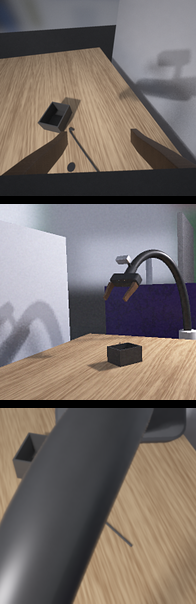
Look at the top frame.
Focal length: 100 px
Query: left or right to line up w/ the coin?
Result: Pretty sure it's left.
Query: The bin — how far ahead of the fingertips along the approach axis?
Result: 25.8 cm in the pointing direction.
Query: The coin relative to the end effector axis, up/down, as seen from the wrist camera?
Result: Move 16.4 cm down.
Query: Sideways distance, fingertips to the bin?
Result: Estimate: 18.1 cm to the left.
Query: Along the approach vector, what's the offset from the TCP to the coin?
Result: The coin is 13.6 cm ahead.
